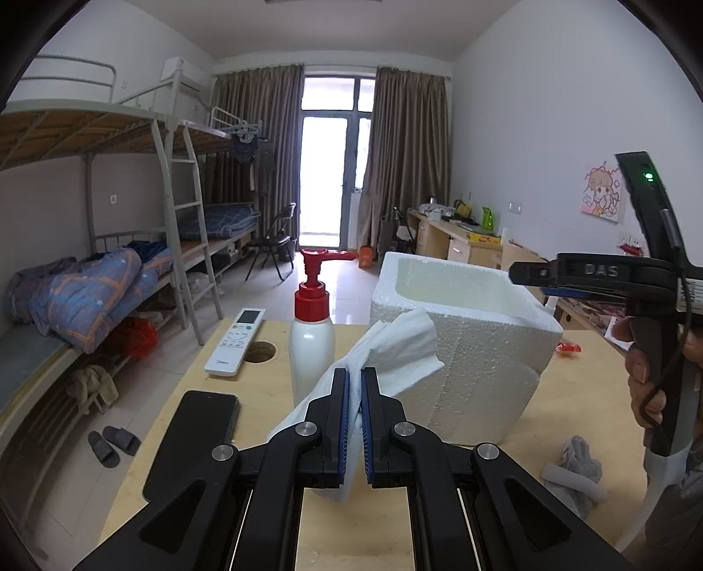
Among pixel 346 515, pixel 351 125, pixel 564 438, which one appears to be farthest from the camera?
pixel 351 125

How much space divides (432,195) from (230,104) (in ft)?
10.07

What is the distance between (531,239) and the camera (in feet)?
5.29

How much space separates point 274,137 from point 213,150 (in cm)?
81.1

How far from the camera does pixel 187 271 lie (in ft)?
6.81

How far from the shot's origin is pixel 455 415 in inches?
9.45

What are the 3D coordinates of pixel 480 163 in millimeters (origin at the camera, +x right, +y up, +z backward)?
(1306, 1483, -2306)

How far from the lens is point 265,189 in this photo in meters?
3.09

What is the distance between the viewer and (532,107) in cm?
128.9

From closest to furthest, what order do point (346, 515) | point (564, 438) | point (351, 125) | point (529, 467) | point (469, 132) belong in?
point (346, 515) → point (529, 467) → point (564, 438) → point (469, 132) → point (351, 125)

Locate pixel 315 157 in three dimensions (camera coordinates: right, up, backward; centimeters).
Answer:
(-51.9, 200.2, -324.3)

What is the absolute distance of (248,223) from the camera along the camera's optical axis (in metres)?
2.94

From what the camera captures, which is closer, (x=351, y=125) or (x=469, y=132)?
(x=469, y=132)

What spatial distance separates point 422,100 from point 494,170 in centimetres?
166.0

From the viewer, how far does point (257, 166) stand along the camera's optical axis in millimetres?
2769

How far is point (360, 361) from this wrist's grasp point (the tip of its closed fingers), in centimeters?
0.8

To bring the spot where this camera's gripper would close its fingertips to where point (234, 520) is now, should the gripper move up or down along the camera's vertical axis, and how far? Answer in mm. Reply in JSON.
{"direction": "down", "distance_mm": 24}

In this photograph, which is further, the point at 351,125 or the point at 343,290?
the point at 351,125

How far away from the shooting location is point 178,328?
5.533ft

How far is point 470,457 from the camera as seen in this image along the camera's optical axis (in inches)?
2.64

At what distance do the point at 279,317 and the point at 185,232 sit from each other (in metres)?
1.51

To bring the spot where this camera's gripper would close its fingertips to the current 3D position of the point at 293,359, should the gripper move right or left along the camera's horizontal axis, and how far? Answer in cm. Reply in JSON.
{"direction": "left", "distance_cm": 4.6}

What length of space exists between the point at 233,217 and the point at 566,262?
10.616 ft

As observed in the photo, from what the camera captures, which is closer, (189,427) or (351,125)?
(189,427)

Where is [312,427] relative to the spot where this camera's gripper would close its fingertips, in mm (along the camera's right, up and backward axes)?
(-13, -4, 51)

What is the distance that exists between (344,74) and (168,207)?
310.3cm

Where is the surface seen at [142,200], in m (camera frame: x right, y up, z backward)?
(-2.168, 1.076, -1.977)
